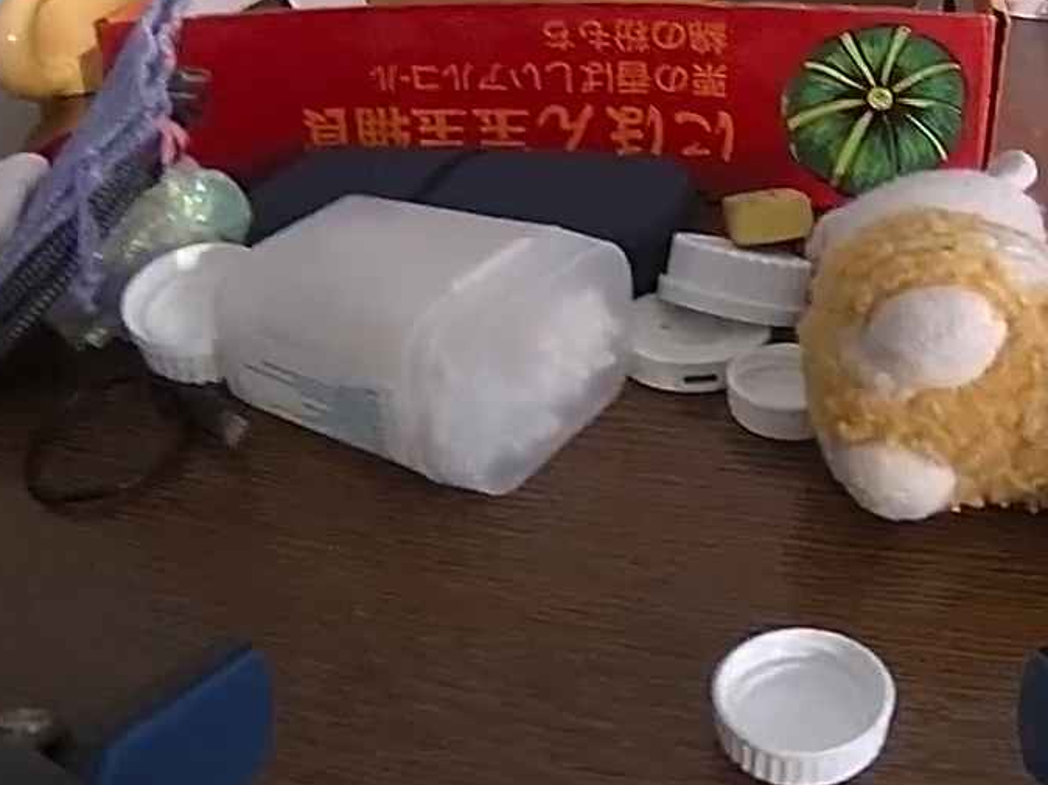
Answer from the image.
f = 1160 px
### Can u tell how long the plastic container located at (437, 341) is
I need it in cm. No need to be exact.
10 centimetres

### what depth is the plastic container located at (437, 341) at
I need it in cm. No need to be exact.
24 centimetres

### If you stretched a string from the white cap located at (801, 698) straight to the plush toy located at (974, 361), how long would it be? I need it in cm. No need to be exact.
7 centimetres

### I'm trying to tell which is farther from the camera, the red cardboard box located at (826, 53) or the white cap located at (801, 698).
the red cardboard box

